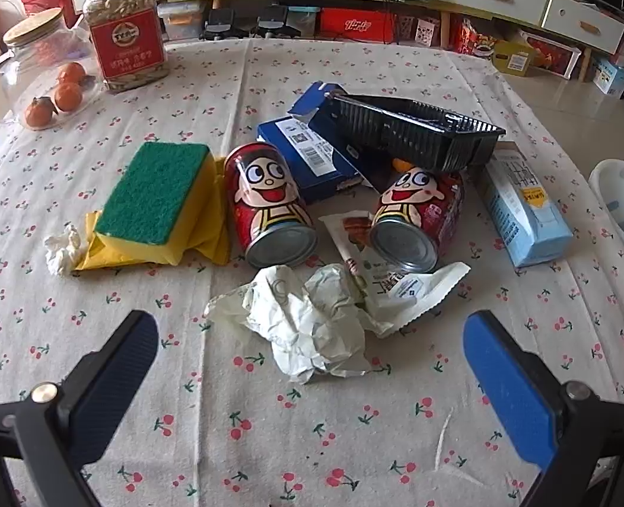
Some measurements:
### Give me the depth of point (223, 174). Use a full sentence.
Point (223, 174) sits 283 millimeters from the camera.

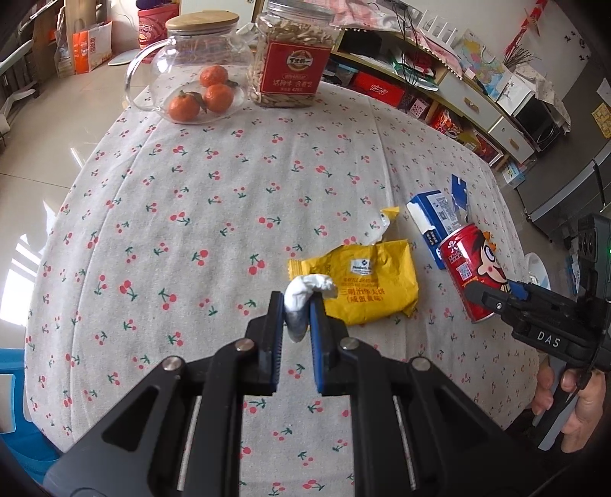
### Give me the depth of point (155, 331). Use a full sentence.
Point (155, 331) sits 143 millimeters from the camera.

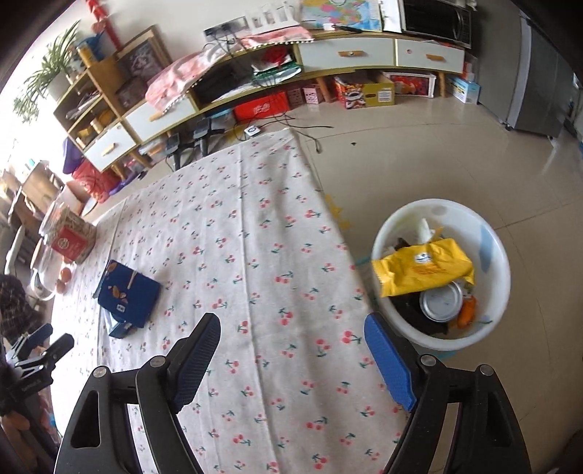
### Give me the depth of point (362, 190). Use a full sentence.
Point (362, 190) sits 667 millimeters from the camera.

